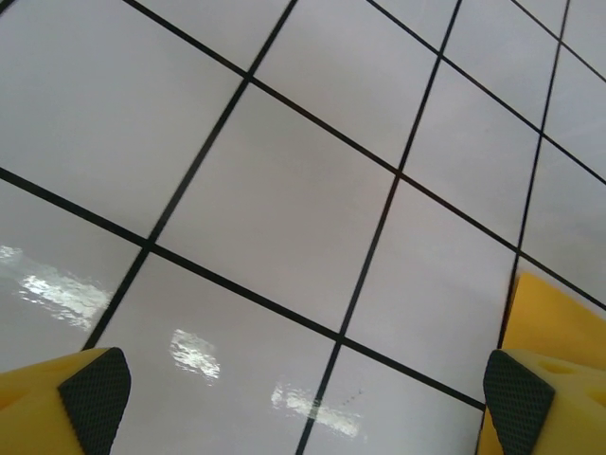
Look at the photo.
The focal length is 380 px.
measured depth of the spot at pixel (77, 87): 16.1 centimetres
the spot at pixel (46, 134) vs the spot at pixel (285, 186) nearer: the spot at pixel (46, 134)
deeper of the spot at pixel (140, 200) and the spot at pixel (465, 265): the spot at pixel (465, 265)
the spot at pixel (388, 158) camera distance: 21.8 centimetres
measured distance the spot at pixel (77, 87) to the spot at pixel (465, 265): 22.1 centimetres
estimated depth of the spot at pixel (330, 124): 20.7 centimetres
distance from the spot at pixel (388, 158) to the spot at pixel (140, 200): 13.6 centimetres
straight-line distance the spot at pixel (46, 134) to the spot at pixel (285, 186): 10.5 centimetres
